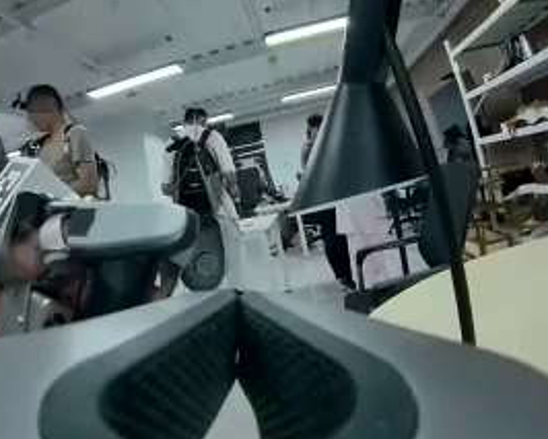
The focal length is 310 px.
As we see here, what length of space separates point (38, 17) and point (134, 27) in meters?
1.013

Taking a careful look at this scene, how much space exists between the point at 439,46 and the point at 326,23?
2024mm

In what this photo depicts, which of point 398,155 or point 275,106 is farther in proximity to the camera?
point 275,106

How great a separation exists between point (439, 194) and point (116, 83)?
3510mm

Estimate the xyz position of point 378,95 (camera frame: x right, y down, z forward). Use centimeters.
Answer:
(8.9, -9.9, 24.0)

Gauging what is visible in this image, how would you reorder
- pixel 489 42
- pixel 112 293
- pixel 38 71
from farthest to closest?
pixel 38 71 > pixel 489 42 > pixel 112 293

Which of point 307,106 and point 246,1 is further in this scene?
point 307,106

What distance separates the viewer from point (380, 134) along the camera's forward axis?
0.768ft

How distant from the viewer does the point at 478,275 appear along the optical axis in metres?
0.690

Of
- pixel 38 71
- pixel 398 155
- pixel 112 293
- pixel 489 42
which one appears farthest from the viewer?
pixel 38 71

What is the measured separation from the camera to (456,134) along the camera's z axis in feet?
11.221

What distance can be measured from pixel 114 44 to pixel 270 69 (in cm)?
223.9

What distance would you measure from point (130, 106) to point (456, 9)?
4586 mm

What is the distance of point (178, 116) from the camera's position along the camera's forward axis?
180.72 inches

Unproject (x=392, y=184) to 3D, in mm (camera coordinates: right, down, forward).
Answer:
(90, -24, 232)

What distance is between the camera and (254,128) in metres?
4.441

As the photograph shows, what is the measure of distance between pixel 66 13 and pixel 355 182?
9.871 ft

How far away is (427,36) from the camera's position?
3578 mm

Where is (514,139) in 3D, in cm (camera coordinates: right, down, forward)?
(242.6, -67.5, 267.6)

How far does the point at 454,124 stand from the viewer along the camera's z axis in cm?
336.3

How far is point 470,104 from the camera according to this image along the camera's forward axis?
2.506 metres

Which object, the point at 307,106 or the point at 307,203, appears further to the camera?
the point at 307,106

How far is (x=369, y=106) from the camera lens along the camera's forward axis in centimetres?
23.7
